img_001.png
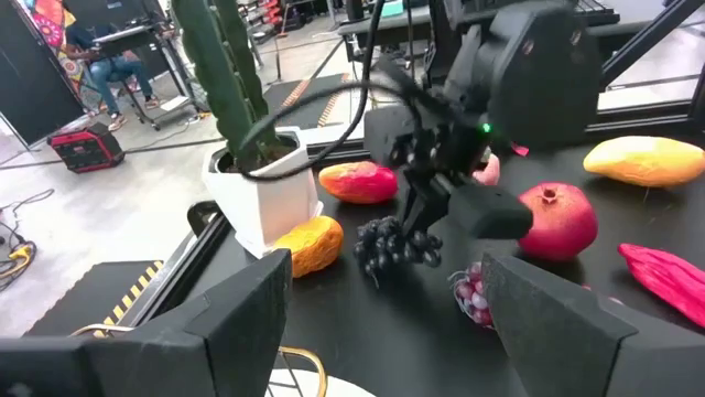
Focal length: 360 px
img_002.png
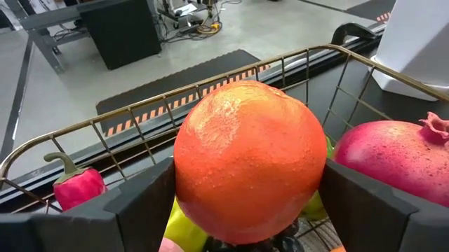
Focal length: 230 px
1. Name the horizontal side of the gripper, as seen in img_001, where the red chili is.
right
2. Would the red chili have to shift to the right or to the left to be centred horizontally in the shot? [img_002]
right
